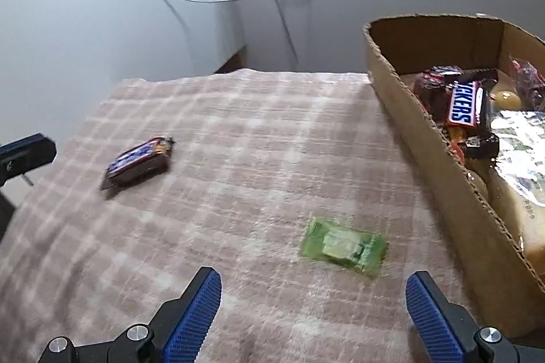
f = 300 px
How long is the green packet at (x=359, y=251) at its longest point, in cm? 4.9cm
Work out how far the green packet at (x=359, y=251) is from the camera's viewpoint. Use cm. 16.3cm
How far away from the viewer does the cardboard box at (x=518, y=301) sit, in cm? 8.9cm
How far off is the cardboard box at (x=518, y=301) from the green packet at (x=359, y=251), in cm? 9.1cm
